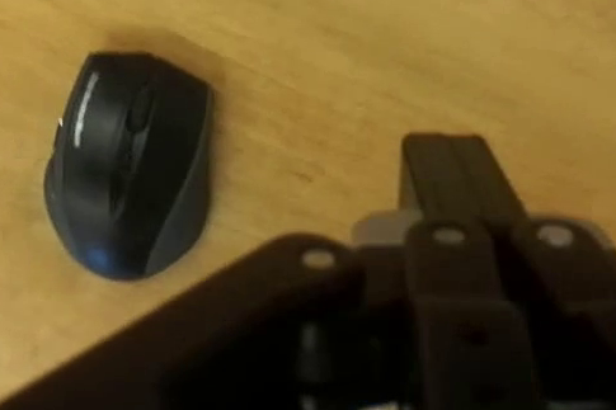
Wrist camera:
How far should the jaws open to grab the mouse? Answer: Maybe 0.067 m.
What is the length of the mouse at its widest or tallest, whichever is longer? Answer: 0.101 m.
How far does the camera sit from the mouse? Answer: Looks like 0.378 m.
